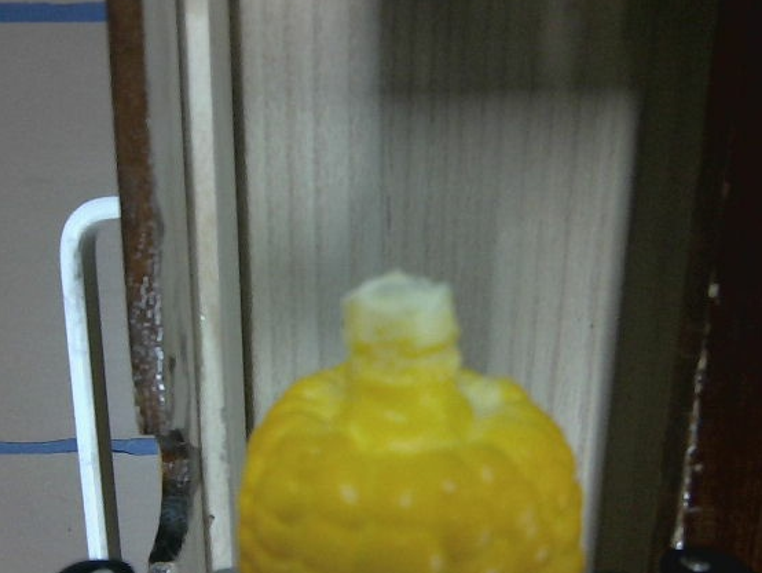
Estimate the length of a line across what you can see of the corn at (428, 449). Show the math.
Actual size ≈ 5.7 cm
Opposite edges: (248, 449), (570, 449)
Apparent size = 570 − 248 = 322 px
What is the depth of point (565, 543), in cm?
10.3
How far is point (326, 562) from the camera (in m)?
0.097
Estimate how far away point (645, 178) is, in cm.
22.7
